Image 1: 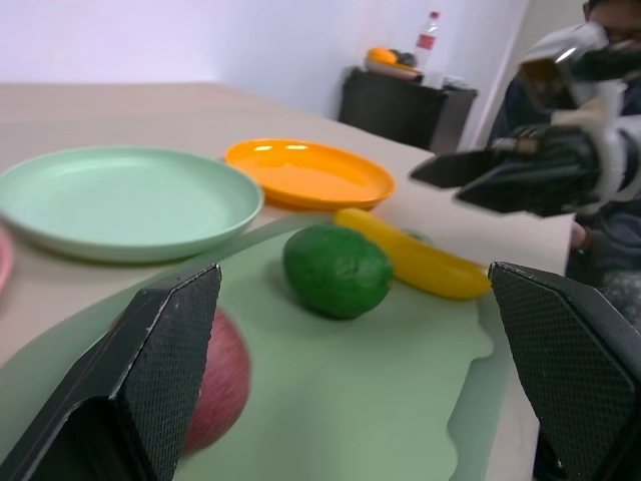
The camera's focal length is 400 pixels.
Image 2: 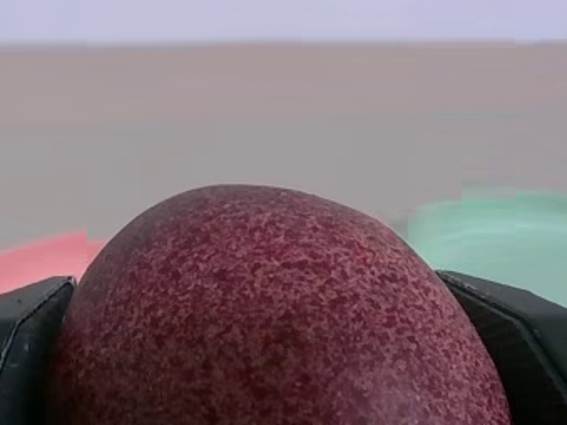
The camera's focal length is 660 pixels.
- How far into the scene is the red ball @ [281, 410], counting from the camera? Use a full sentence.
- The depth of the red ball @ [281, 410] is 0.063 m.
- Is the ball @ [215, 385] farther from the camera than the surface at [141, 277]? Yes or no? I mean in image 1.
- no
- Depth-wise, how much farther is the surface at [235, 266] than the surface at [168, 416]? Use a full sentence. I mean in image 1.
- The difference in camera distance, the surface at [235, 266] minus the surface at [168, 416], is 0.210 m.
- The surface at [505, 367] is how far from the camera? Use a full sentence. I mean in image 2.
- The estimated depth of the surface at [505, 367] from the camera is 0.081 m.
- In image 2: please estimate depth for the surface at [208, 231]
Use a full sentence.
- Along the camera's viewing axis, the surface at [208, 231] is 0.076 m out.
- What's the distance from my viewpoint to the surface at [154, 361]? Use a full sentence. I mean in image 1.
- The camera is separated from the surface at [154, 361] by 0.065 m.
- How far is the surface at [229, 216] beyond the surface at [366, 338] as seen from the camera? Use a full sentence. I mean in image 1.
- From the camera, the surface at [229, 216] is more distant than the surface at [366, 338] by 0.102 m.
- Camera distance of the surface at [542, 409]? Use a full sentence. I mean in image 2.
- The surface at [542, 409] lies at roughly 0.073 m from the camera.
